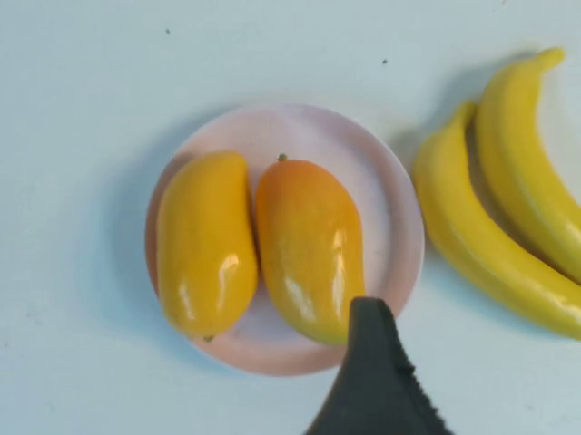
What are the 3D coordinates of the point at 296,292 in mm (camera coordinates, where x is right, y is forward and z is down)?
(5, 323, 37)

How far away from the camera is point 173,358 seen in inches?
14.80

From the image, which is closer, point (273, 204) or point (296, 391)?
point (273, 204)

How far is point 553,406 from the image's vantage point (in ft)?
1.226

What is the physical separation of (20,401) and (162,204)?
0.550 feet

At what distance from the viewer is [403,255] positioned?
0.372 m

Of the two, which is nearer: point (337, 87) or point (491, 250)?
point (491, 250)

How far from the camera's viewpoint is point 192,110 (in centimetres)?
39.4

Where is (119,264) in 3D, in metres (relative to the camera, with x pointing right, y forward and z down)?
(-0.116, 0.383, 0.024)

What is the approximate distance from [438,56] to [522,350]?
0.214 meters

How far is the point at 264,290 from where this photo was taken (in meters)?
0.378

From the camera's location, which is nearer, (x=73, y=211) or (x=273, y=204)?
(x=273, y=204)

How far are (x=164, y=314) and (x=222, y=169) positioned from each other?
0.318 ft

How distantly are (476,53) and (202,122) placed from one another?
20.2 cm

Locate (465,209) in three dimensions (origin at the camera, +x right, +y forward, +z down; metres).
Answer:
(0.112, 0.348, -0.013)

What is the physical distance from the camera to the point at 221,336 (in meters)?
0.372

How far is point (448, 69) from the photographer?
39.6 cm

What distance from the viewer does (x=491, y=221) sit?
35.6 centimetres

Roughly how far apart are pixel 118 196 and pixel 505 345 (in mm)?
286

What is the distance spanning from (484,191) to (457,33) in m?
0.116

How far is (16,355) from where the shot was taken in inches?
14.79
